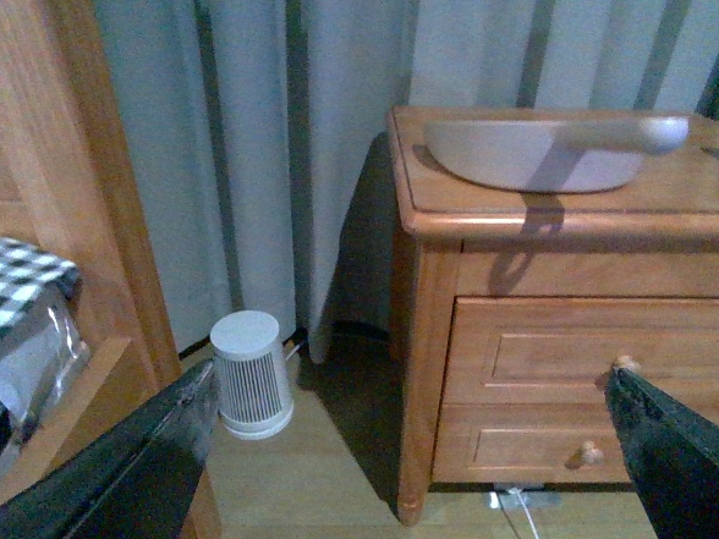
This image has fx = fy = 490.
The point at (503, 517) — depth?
Close to 25.8 inches.

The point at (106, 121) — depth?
Close to 13.8 inches.

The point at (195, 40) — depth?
Close to 29.2 inches.

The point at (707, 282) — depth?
Close to 17.9 inches.

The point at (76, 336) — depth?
Close to 14.3 inches.

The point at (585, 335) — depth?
Close to 19.4 inches.

